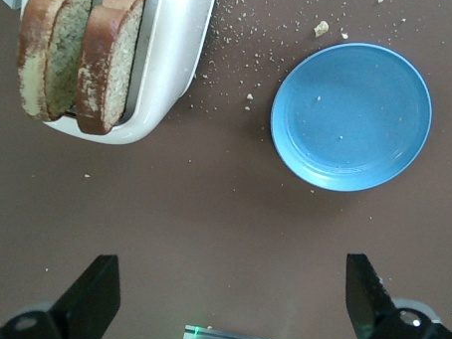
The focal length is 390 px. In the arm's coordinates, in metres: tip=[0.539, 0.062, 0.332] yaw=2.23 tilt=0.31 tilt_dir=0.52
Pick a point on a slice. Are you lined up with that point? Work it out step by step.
Slice: at (110, 40)
Spot straight below the gripper: (261, 60)
Error right in the image ≈ -0.086 m
Error up in the image ≈ 0.073 m
Image right, in the arm's axes = (cos(yaw), sin(yaw)) = (cos(2.23), sin(2.23)) = (-0.612, 0.790)
Image up, in the arm's axes = (-sin(yaw), cos(yaw)) = (-0.790, -0.612)
Move = error right · image right + error up · image up = -0.086 · (-0.612, 0.790) + 0.073 · (-0.790, -0.612) = (-0.005, -0.113) m
Target = tip + move = (0.539, 0.062) + (-0.005, -0.113) = (0.534, -0.051) m
Length of the move = √((-0.005)² + (-0.113)²) = 0.113 m
Lined up (within 0.02 m)? 0.113 ≥ 0.02, so no
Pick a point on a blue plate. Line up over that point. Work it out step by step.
Blue plate: at (350, 114)
Spot straight below the gripper: (261, 60)
Error right in the image ≈ 0.114 m
Error up in the image ≈ -0.069 m
Image right, in the arm's axes = (cos(yaw), sin(yaw)) = (cos(2.23), sin(2.23)) = (-0.612, 0.790)
Image up, in the arm's axes = (-sin(yaw), cos(yaw)) = (-0.790, -0.612)
Move = error right · image right + error up · image up = 0.114 · (-0.612, 0.790) + (-0.069) · (-0.790, -0.612) = (-0.015, 0.132) m
Target = tip + move = (0.539, 0.062) + (-0.015, 0.132) = (0.524, 0.194) m
Length of the move = √((-0.015)² + 0.132²) = 0.133 m
Lined up before the move (within 0.02 m)? 0.133 ≥ 0.02, so no
